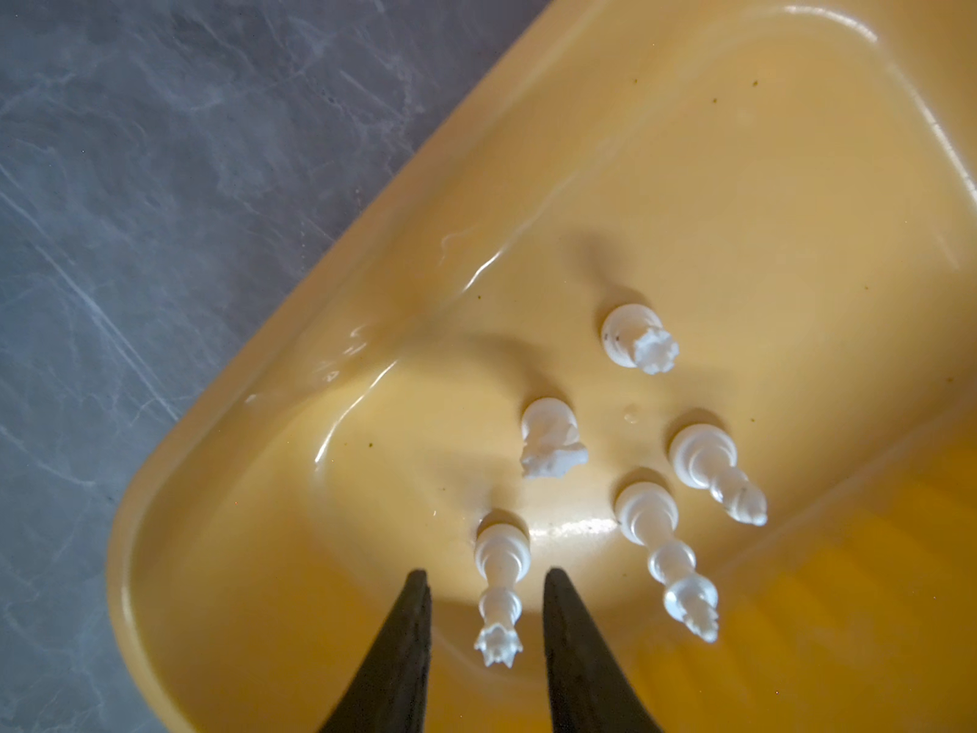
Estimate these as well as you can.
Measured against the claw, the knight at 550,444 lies right.
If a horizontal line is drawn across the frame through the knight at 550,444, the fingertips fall below it.
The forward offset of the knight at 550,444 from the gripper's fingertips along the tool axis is 1.3 inches.
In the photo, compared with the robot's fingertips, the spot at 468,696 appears lower.
